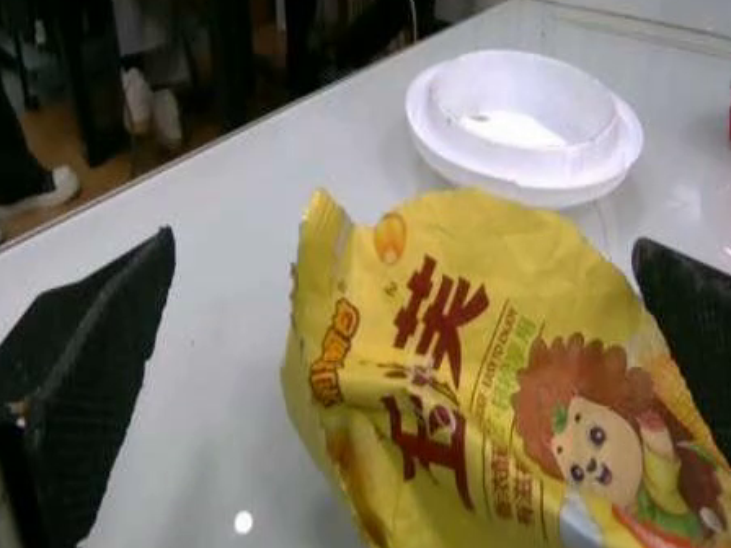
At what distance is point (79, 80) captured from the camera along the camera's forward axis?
1.702 m

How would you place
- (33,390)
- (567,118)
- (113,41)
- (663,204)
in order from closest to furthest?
(33,390) < (663,204) < (567,118) < (113,41)

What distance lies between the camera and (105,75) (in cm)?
185.5

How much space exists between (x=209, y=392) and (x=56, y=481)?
71 mm

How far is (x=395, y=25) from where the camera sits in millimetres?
1959

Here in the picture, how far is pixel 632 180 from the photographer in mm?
217

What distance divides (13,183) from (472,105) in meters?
1.550

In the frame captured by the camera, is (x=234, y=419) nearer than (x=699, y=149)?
Yes

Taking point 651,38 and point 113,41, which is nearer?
point 651,38

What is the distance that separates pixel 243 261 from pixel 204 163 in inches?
2.44

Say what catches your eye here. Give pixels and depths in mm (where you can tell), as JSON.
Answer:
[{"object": "white round lid", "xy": [522, 123], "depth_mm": 255}, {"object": "wrapper", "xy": [482, 398]}]

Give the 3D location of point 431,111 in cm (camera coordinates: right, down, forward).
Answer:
(2.7, -5.1, 21.9)

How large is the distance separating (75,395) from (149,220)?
0.440 ft

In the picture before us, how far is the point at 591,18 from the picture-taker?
1.176ft

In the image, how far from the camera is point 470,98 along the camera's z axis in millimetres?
256

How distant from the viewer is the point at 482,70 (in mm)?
254

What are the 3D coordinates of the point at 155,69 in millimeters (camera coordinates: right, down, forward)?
(-730, -533, 1788)

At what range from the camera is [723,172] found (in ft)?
0.732
